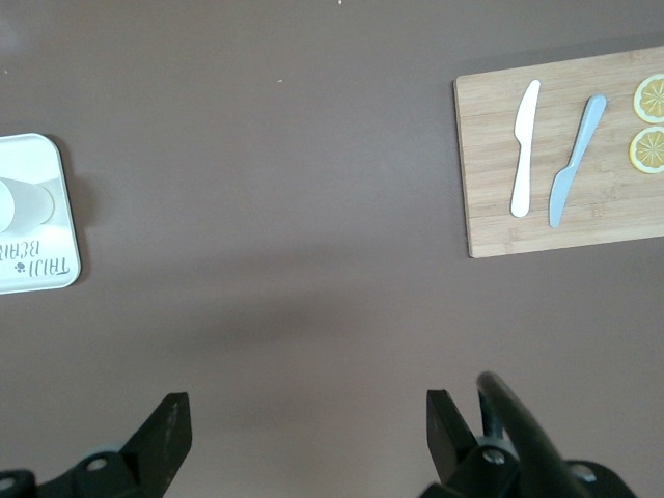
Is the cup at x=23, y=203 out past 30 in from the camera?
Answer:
No.
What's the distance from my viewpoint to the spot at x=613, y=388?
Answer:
22.2 in.
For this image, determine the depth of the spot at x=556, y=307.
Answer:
21.8 in.
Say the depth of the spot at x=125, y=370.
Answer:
23.6 in.
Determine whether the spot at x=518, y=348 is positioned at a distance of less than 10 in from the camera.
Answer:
No.
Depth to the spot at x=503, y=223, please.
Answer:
21.0 in.
